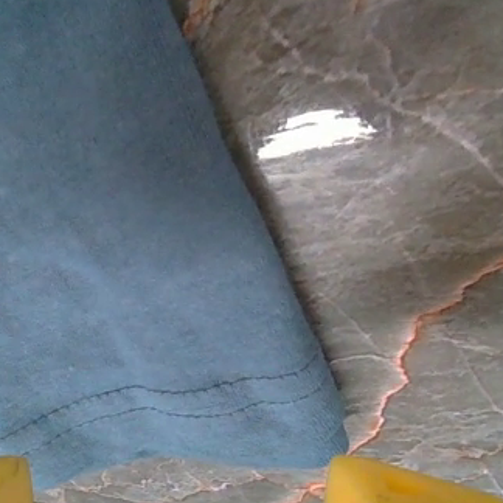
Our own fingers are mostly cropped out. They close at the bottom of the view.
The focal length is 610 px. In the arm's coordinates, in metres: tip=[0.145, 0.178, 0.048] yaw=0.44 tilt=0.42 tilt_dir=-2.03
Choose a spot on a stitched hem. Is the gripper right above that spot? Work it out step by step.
Stitched hem: at (138, 407)
Where the gripper would land: (225, 353)
Error right in the picture ≈ -0.017 m
Error up in the picture ≈ -0.023 m
Picture right, in the arm's axes = (cos(yaw), sin(yaw)) = (cos(0.44), sin(0.44)) = (0.905, 0.426)
Picture up, in the arm's axes = (-sin(yaw), cos(yaw)) = (-0.426, 0.905)
Move = error right · picture right + error up · picture up = -0.017 · (0.905, 0.426) + (-0.023) · (-0.426, 0.905) = (-0.006, -0.028) m
Target = tip + move = (0.145, 0.178) + (-0.006, -0.028) = (0.139, 0.150) m
Distance to move = √((-0.006)² + (-0.028)²) = 0.029 m
Lined up (within 0.02 m)? 0.029 ≥ 0.02, so no
